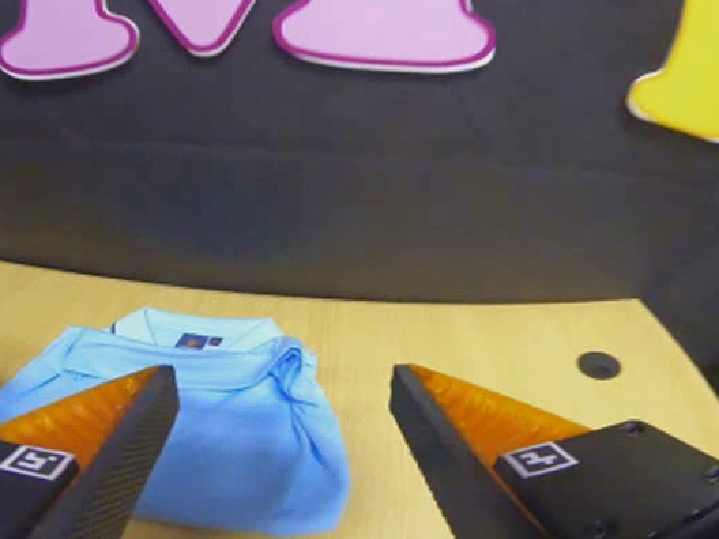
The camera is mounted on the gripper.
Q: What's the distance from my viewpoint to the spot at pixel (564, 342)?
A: 0.468 m
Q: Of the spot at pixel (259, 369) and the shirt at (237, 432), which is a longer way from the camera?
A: the spot at pixel (259, 369)
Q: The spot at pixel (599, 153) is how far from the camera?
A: 0.337 m
